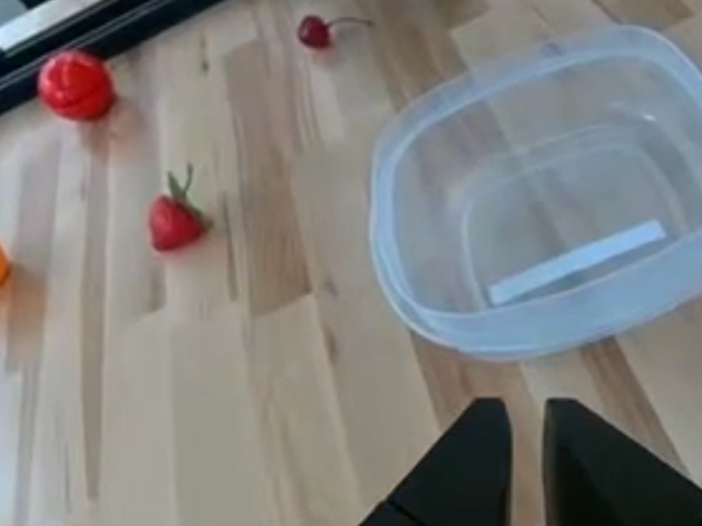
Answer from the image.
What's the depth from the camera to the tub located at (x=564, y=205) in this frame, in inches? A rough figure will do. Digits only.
16
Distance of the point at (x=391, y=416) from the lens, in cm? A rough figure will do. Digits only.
37
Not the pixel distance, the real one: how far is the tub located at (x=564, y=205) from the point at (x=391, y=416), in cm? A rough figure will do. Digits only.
14
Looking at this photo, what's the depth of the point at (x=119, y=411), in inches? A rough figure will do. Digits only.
18
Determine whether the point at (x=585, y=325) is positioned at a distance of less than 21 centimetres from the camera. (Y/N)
N
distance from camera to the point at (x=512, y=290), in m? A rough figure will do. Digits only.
0.39
